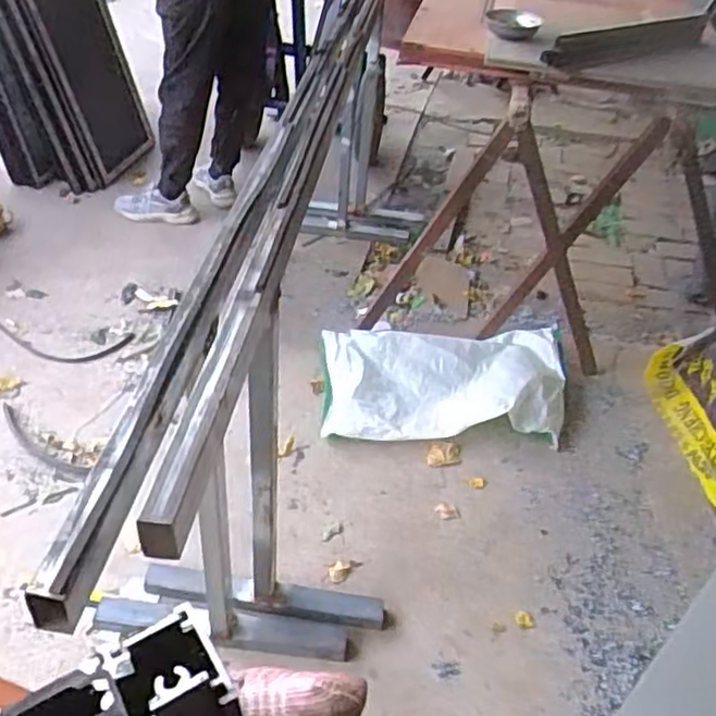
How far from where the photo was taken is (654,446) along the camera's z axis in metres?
1.85

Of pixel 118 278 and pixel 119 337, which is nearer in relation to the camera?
pixel 119 337

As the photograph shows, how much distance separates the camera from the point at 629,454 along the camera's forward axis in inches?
72.64

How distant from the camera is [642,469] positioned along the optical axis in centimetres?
180.2

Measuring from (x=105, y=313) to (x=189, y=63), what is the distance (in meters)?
0.86

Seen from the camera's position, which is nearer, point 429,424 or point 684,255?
point 429,424

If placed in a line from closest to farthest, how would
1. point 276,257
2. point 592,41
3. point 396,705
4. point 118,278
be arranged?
1. point 276,257
2. point 396,705
3. point 592,41
4. point 118,278

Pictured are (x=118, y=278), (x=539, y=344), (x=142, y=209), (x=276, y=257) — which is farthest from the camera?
(x=142, y=209)

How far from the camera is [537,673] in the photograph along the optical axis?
1405mm

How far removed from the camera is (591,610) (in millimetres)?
1513

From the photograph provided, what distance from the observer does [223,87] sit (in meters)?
2.52

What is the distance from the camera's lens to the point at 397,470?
1.79 meters

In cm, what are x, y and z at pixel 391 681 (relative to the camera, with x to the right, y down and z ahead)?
(6.5, 63.4, 139.1)

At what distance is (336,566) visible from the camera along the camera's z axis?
1577 mm

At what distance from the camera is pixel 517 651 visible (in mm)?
1441

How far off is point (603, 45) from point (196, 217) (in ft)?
5.02

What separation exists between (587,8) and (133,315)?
5.885 feet

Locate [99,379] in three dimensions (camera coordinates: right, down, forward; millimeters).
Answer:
(-720, 59, 1980)

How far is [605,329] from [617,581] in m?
0.97

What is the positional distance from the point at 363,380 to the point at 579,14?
146.4cm

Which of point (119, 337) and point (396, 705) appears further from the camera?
point (119, 337)

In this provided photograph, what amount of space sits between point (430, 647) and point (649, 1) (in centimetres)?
215.9

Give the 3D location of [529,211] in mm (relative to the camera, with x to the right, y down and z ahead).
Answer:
(689, -588, 2857)
